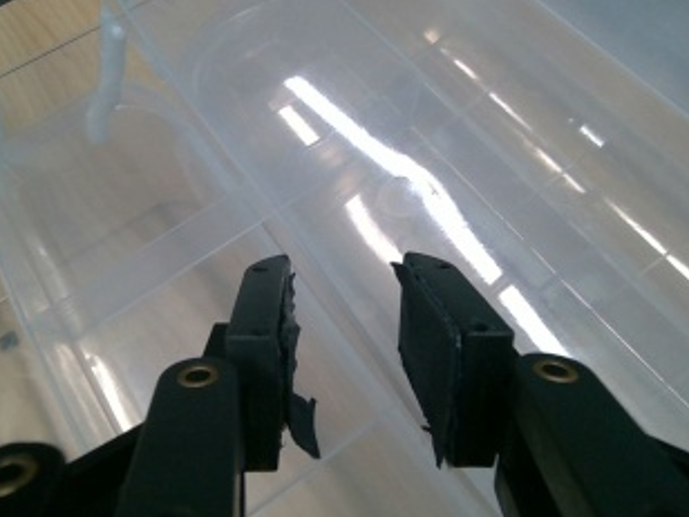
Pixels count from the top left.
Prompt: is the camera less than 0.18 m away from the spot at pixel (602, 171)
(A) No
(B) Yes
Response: (A)

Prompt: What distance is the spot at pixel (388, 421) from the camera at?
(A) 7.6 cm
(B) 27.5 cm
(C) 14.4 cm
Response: (B)

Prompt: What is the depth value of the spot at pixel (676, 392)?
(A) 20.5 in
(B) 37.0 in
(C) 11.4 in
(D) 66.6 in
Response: (C)

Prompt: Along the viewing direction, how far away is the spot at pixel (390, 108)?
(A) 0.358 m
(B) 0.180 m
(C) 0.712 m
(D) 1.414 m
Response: (A)

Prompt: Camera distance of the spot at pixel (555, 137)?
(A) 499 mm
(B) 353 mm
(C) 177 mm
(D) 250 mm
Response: (B)

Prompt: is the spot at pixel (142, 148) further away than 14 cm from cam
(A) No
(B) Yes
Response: (B)

